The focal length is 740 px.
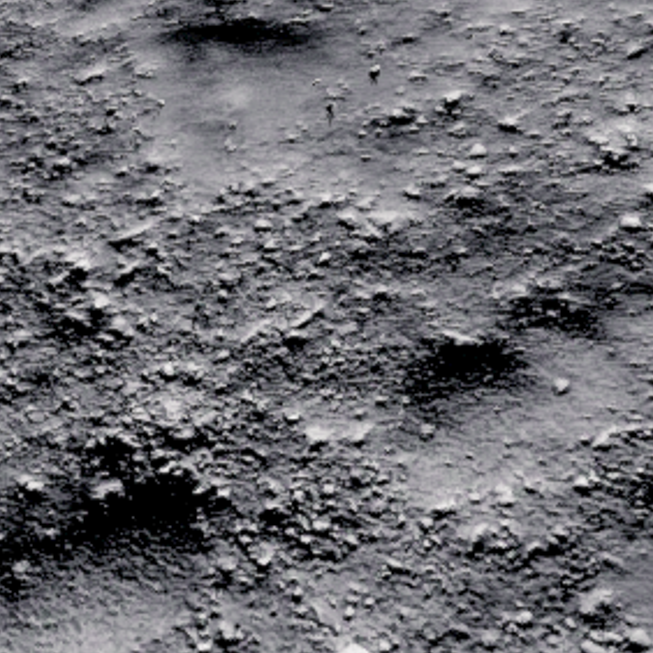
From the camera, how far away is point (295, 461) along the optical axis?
9.36 feet

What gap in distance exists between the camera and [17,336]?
3427 millimetres

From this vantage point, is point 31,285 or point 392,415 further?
point 31,285

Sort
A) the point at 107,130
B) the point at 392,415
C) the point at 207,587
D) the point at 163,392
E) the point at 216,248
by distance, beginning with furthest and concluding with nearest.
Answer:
the point at 107,130 > the point at 216,248 > the point at 163,392 > the point at 392,415 > the point at 207,587

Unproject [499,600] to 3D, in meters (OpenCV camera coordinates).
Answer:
(0.49, 0.80, 2.50)

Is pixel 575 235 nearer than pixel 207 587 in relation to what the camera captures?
No

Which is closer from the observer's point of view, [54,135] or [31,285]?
[31,285]

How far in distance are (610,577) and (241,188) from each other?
2259 mm

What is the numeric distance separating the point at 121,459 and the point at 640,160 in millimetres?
2518

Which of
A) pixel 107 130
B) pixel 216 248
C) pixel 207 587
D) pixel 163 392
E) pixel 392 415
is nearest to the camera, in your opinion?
pixel 207 587

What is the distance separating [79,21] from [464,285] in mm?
3659

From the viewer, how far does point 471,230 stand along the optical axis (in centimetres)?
331

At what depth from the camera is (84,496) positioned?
2.91m

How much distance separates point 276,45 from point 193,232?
1.52 m

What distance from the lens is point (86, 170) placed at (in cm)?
404

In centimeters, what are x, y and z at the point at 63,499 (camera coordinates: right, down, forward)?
(-105, 67, 292)

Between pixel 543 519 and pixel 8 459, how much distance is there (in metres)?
2.06

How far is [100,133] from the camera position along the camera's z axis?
13.8ft

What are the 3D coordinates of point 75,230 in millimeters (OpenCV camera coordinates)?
(-1350, -514, 3772)

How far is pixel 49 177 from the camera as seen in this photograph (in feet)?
13.3

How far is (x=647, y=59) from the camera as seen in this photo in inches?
146

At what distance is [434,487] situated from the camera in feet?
8.93

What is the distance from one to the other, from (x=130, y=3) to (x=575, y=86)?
10.4ft
